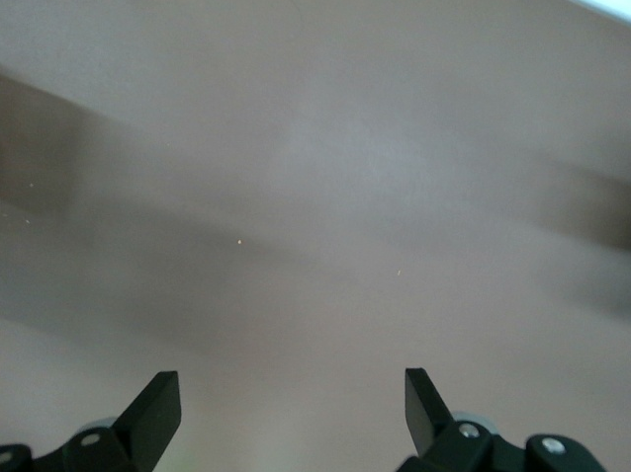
Question: What's the camera's distance to the point at [142, 258]?
[1] 57.2 cm [2] 33.6 cm
Answer: 1

Question: Please tell me the depth of the point at [275, 352] as seen from the camera.
[1] 60.1 cm [2] 40.4 cm
Answer: 1

Question: Give me the depth of the point at [201, 412].
[1] 61.7 cm [2] 261.0 cm [3] 126.9 cm
Answer: 1

